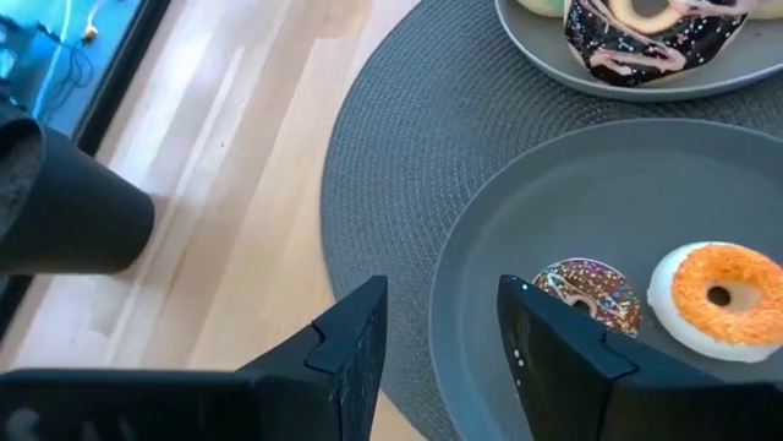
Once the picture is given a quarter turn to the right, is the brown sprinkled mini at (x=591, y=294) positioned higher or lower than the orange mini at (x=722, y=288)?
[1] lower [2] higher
[2] higher
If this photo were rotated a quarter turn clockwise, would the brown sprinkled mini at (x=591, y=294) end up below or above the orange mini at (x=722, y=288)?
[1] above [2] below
[1] above
